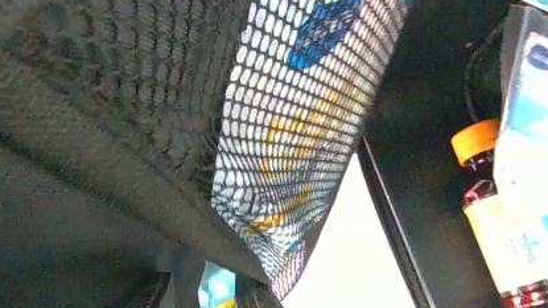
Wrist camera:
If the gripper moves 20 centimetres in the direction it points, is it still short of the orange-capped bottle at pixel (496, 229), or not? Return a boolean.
false
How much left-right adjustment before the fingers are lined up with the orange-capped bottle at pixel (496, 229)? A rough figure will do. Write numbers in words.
fifteen centimetres to the right
